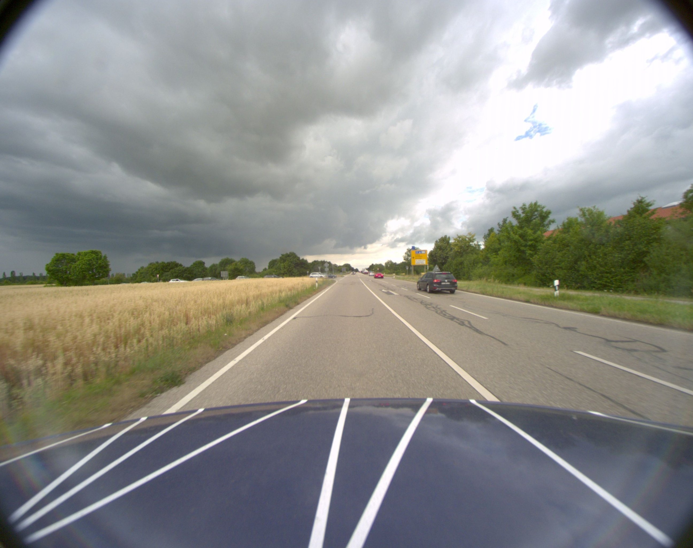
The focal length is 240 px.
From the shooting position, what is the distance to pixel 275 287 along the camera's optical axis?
16277 mm

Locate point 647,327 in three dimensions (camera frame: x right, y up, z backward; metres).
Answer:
(8.18, -1.38, -6.65)

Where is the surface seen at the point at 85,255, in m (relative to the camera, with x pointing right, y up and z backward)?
(-53.72, 4.37, -49.86)

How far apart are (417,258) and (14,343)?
1541 inches

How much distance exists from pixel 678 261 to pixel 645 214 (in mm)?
7169

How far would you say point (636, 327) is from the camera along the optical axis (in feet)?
22.5

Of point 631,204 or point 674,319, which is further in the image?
point 631,204

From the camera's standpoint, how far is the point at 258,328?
7144 millimetres

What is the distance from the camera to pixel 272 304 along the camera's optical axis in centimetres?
1049

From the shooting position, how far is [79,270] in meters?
50.1

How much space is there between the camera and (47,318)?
504cm

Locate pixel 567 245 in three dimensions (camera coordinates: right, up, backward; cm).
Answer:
(1702, 243, -1890)

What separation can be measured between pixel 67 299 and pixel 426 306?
1396cm

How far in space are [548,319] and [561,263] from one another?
14.4 m

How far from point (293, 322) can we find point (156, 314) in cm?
367

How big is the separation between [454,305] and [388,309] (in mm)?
3418

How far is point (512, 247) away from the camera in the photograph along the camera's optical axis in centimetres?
2513

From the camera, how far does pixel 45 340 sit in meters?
4.04

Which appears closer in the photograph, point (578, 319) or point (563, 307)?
point (578, 319)

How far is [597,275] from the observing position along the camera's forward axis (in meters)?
15.7

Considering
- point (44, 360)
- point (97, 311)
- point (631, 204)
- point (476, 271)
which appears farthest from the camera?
point (476, 271)

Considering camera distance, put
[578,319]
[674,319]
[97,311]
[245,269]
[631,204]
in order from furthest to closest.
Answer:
[245,269], [631,204], [578,319], [674,319], [97,311]

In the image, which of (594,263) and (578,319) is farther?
(594,263)
